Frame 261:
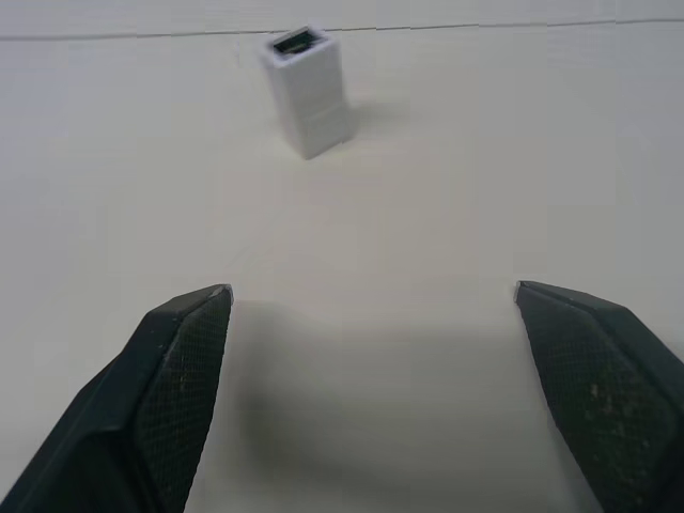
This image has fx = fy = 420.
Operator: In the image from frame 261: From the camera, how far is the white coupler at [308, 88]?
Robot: approx. 12 centimetres
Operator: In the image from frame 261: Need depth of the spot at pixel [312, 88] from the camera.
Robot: approx. 12 centimetres
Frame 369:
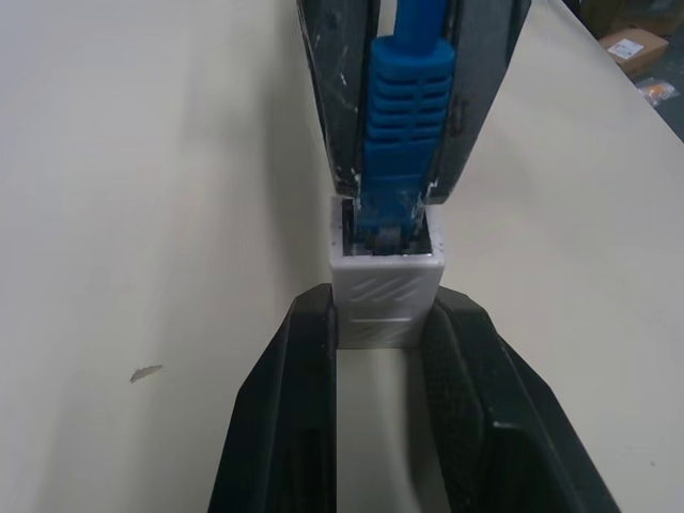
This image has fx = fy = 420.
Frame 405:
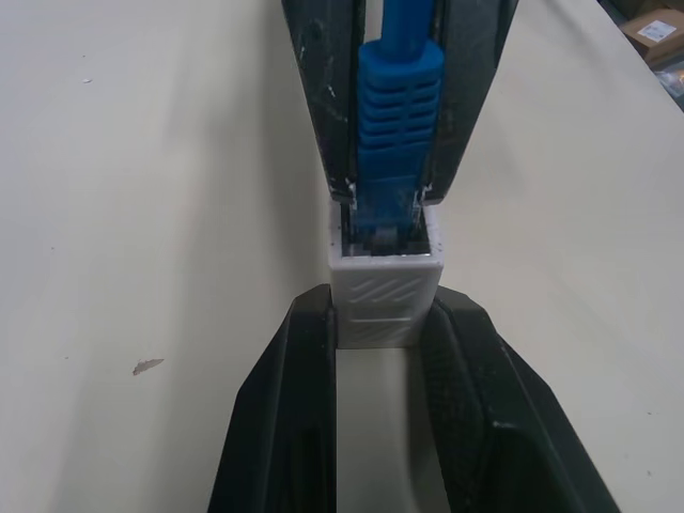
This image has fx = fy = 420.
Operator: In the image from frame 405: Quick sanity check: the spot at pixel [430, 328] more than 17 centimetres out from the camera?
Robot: no
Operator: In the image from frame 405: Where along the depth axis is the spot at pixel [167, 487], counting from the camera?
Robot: approx. 8 centimetres
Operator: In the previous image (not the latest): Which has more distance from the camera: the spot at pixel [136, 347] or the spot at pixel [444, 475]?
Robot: the spot at pixel [136, 347]
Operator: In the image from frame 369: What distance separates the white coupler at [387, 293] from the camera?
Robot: approx. 8 centimetres
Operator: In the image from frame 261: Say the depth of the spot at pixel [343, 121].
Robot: approx. 13 centimetres
